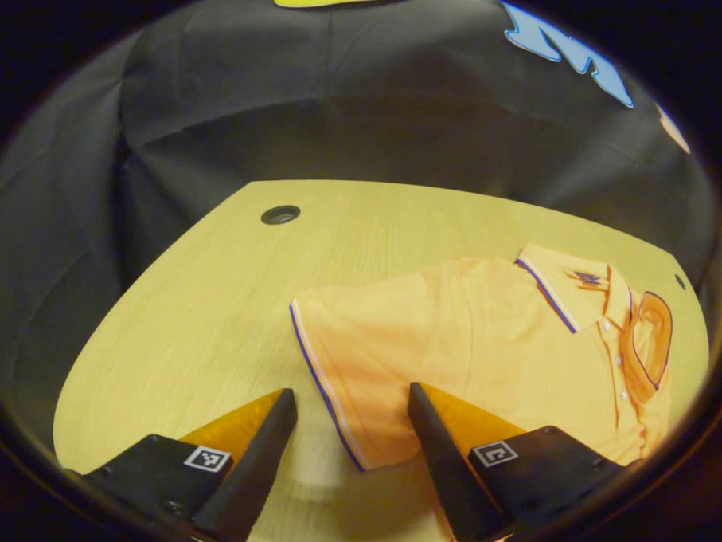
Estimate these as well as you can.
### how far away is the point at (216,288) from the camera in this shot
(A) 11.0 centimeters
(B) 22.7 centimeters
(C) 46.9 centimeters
(B)

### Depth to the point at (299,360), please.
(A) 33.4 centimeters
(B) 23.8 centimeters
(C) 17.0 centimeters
(C)

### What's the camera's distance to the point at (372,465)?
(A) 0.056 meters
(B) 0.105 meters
(B)

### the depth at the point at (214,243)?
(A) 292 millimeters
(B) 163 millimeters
(A)

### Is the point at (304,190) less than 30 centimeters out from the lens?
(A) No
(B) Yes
(A)

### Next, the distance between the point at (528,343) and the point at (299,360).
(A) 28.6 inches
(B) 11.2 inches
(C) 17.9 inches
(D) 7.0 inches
(D)

